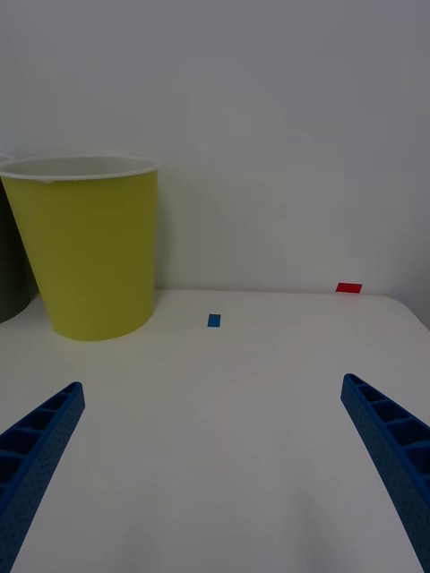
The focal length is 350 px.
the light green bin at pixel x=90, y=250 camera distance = 428 mm
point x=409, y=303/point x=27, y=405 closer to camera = Point x=27, y=405
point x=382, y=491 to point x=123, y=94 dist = 564 mm
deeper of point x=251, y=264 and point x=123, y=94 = Point x=251, y=264
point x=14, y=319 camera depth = 561 mm
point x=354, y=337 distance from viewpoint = 488 mm
